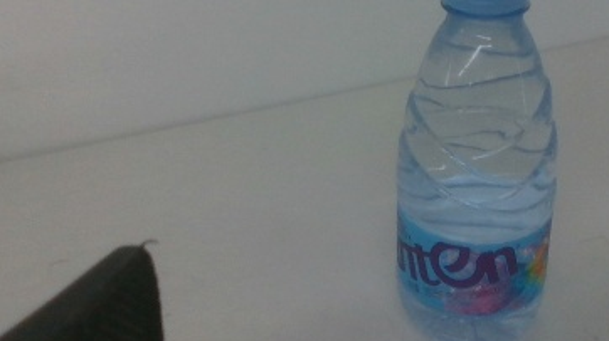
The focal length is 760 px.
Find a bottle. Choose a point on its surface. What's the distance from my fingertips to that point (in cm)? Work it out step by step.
Where the fingertips would meet: at (395, 287), depth ≈ 11.9 cm
Bottle: at (476, 185), depth ≈ 28.4 cm
Ahead = object depth − fingertip depth = 28.4 − 11.9 = 16.5 cm
Right of the fingertips ≈ 3.6 cm
Down from the fingertips ≈ 0.2 cm
Total distance = √(ahead² + right² + down²) = √(16.5² + 3.6² + 0.2²) = 16.9 cm
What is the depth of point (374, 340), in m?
0.331
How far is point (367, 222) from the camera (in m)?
0.404
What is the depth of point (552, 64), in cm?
56.7
